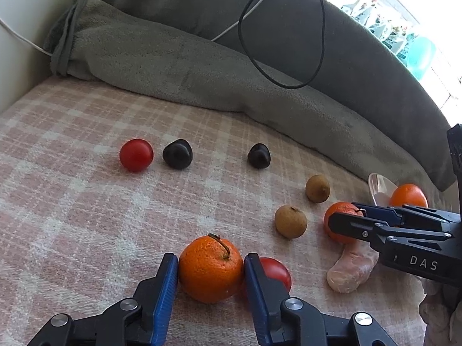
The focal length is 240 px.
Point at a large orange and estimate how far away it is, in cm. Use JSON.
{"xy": [210, 270], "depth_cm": 11.0}
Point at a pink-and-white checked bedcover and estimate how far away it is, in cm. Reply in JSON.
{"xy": [35, 227], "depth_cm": 11.3}
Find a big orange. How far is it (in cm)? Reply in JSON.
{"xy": [406, 194], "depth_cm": 24.4}
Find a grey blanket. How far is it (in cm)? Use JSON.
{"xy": [366, 114], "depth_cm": 30.0}
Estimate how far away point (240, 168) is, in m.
0.22
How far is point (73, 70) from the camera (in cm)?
20.8
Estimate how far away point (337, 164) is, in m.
0.32
